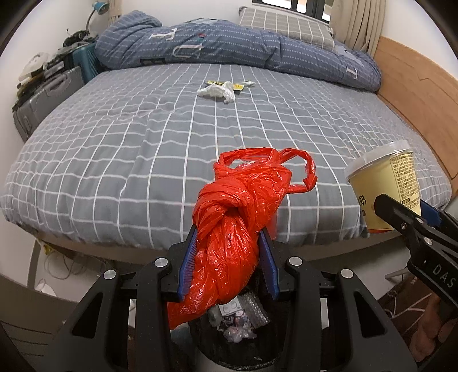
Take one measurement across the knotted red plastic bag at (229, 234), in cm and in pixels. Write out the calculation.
True size ≈ 4.7 cm
Opposite edges: (193, 209), (258, 254)
Size in the image = √((258 - 193)² + (254 - 209)²) = 79 px
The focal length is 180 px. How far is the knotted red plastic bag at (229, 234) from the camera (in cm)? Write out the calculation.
Depth = focal length × true size / size in the image = 180 × 4.7 / 79 = 10.7 cm
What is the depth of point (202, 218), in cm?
10.2
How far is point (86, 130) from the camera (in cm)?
29.7
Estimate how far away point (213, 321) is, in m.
0.457
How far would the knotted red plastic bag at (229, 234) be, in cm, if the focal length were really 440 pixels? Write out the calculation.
Depth = focal length × true size / size in the image = 440 × 4.7 / 79 = 26.2 cm
